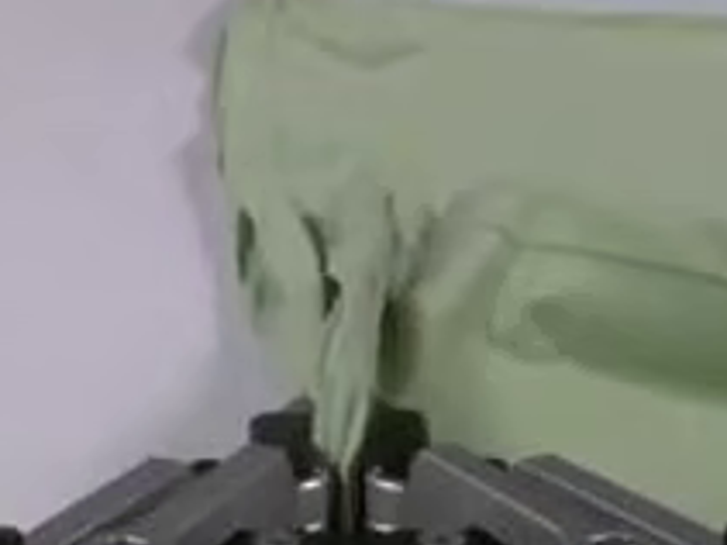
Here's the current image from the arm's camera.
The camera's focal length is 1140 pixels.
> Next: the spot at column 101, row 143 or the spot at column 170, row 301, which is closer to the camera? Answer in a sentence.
Comparing the spot at column 101, row 143 with the spot at column 170, row 301, the nearer to the camera is the spot at column 170, row 301.
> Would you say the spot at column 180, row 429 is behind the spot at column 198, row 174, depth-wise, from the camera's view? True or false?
False
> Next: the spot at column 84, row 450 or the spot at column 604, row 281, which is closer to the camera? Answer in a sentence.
Between the spot at column 84, row 450 and the spot at column 604, row 281, the one more in the foreground is the spot at column 84, row 450.
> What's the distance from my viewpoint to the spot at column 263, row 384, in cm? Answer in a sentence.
Looking through the camera, the spot at column 263, row 384 is about 27.7 cm away.
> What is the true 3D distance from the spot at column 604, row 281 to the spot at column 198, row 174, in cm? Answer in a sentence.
The estimated distance from the spot at column 198, row 174 to the spot at column 604, row 281 is 12.7 cm.
